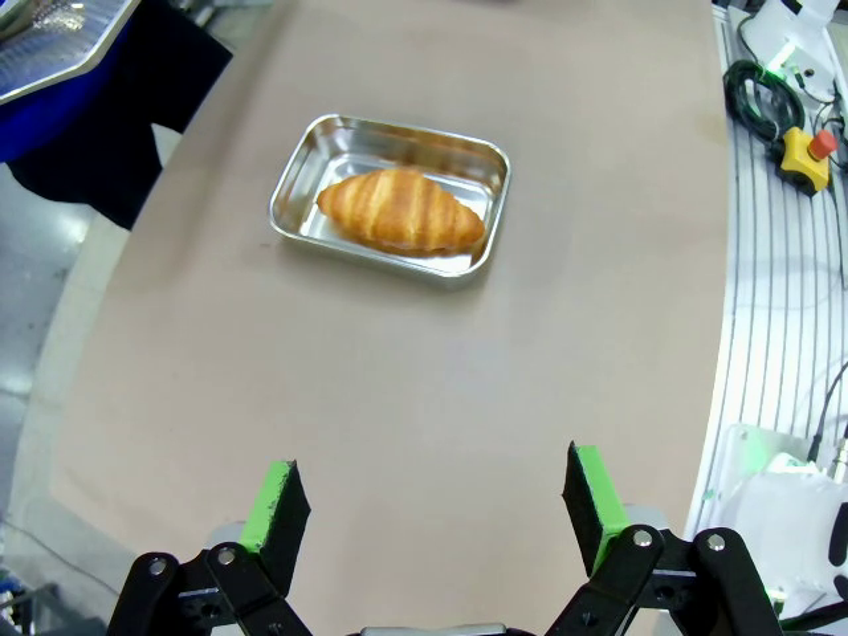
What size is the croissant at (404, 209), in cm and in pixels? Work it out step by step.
Physical span ≈ 13.6 cm
Edges: (318, 206), (473, 213)
Apparent span = √((473 - 318)² + (213 - 206)²) = 155 px
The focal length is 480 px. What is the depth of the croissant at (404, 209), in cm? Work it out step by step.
Distance = focal length × physical span / apparent span = 480 × 13.6 / 155 = 42.1 cm
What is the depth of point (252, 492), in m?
0.371
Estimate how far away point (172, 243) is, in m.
0.439
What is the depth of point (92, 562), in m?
1.238
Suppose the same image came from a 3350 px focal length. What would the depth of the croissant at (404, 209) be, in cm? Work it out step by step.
Distance = focal length × physical span / apparent span = 3350 × 13.6 / 155 = 293.9 cm
